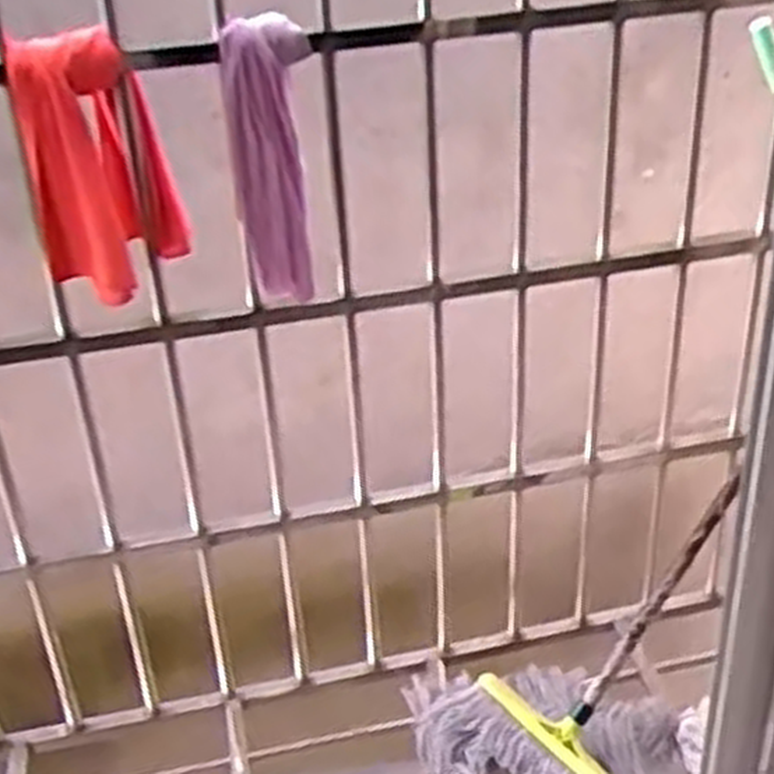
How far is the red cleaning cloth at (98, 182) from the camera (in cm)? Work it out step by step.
Endpoints: (58, 33), (126, 304)
True span ≈ 30.5 cm
Span in pixels = √((126 − 58)² + (304 − 33)²) = 279 px
Focal length ≈ 1110 px
Depth = focal length × true span ÷ span in pixels = 1110 × 30.5 ÷ 279 = 121.3 cm
